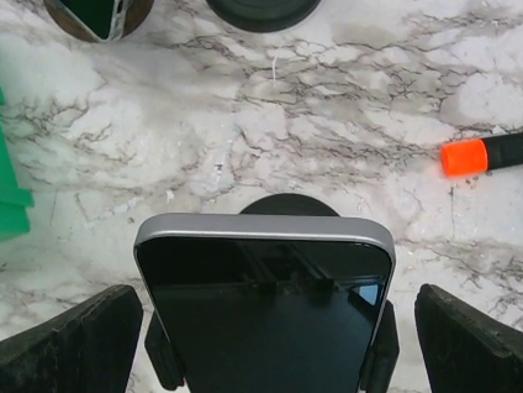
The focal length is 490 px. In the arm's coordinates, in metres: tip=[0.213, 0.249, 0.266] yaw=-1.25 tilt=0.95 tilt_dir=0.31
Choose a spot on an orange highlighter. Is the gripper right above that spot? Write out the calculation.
Orange highlighter: pixel (471, 157)
Spot straight below the gripper: (274, 299)
Gap right in the image ≈ 0.151 m
Gap up in the image ≈ 0.098 m
Image right, in the arm's axes = (cos(yaw), sin(yaw)) = (cos(-1.25), sin(-1.25)) = (0.315, -0.949)
Image up, in the arm's axes = (-sin(yaw), cos(yaw)) = (0.949, 0.315)
Move = gap right × image right + gap up × image up = 0.151 × (0.315, -0.949) + 0.098 × (0.949, 0.315) = (0.141, -0.112) m
New position = tip + move = (0.213, 0.249) + (0.141, -0.112) = (0.354, 0.137) m
Length of the move = √(0.141² + (-0.112)²) = 0.180 m
Lined up (within 0.02 m)? 0.180 ≥ 0.02, so no
